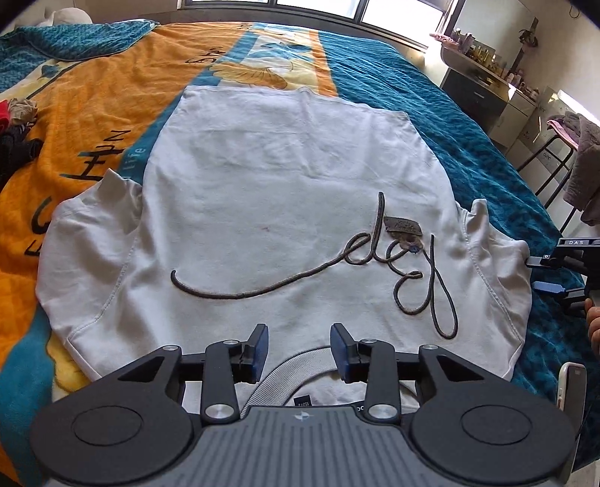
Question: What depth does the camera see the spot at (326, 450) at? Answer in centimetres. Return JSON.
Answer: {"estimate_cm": 4.8}

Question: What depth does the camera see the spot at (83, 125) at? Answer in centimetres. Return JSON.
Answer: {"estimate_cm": 31.9}

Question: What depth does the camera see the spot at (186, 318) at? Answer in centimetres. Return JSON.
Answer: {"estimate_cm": 19.1}

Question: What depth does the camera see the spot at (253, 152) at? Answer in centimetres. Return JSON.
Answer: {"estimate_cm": 32.2}

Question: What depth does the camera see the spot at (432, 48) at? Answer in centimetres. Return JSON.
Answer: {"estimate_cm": 138.6}

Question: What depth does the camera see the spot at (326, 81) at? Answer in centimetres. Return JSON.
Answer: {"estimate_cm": 55.5}

